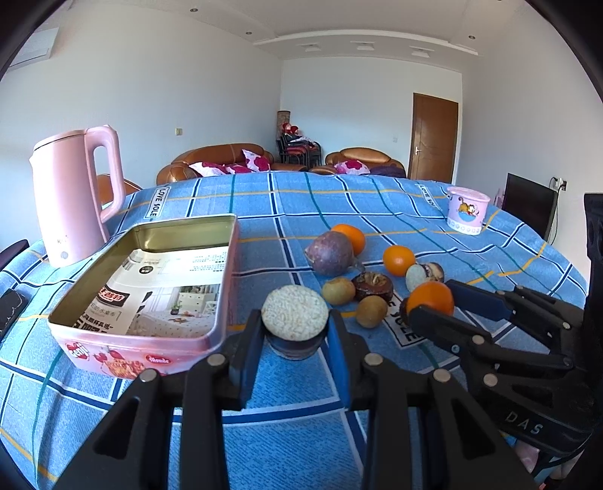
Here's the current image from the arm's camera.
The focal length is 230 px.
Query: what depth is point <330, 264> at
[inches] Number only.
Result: 8.7
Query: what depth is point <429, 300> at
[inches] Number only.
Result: 4.8
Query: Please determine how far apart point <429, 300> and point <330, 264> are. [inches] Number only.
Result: 4.4
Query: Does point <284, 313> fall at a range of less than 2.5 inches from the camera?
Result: No.
